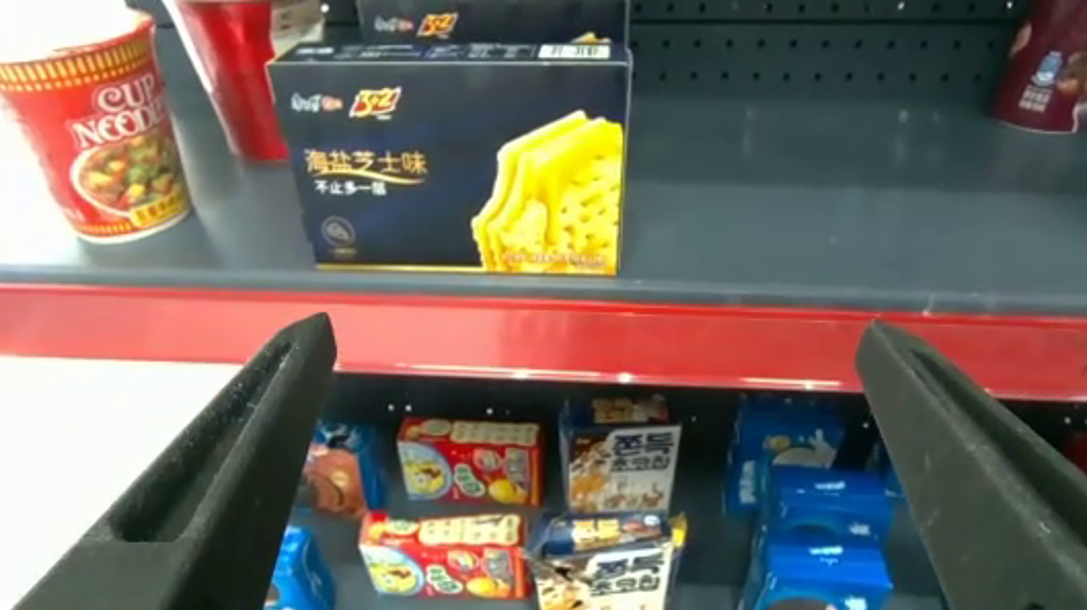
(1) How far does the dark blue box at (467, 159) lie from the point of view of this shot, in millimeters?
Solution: I'd say 316 mm.
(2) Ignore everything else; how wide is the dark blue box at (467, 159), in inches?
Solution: That'd be about 4.1 in.
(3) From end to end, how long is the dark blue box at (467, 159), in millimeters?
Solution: It comes to about 160 mm.
